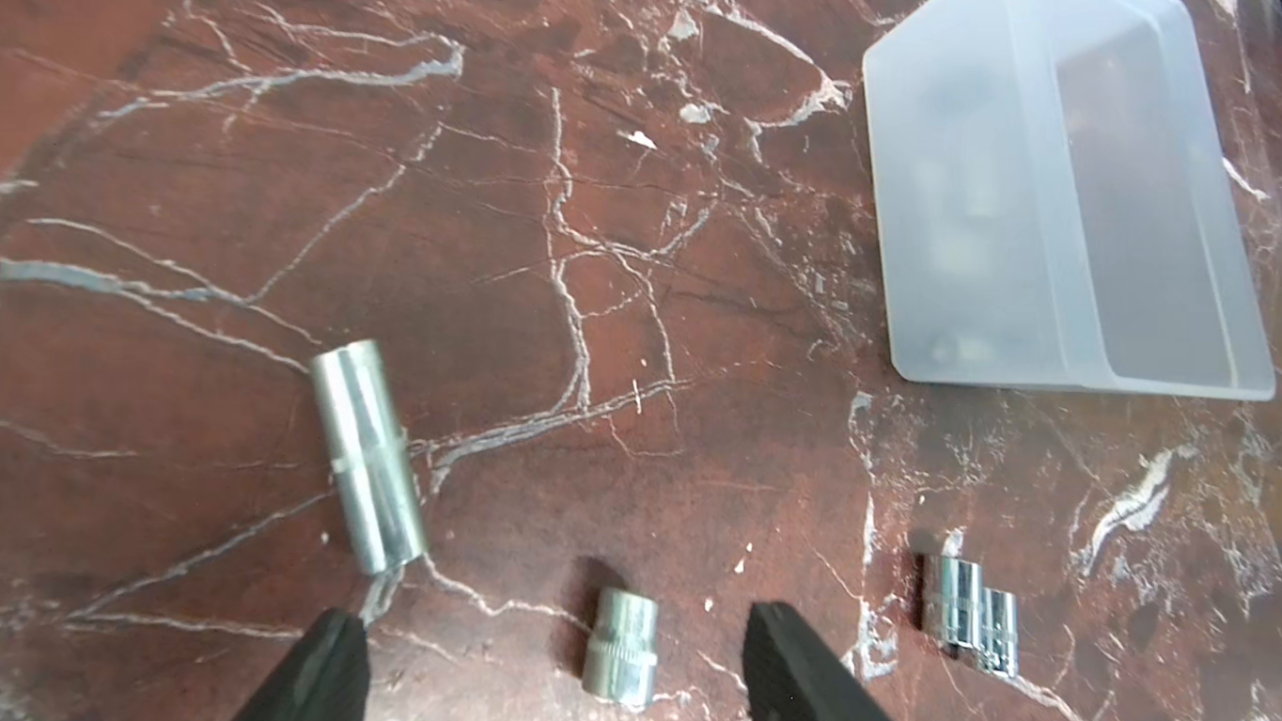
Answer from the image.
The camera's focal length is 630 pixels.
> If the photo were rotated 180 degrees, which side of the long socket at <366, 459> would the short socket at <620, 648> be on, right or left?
left
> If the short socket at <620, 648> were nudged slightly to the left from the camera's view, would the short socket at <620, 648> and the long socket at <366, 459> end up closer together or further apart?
closer together
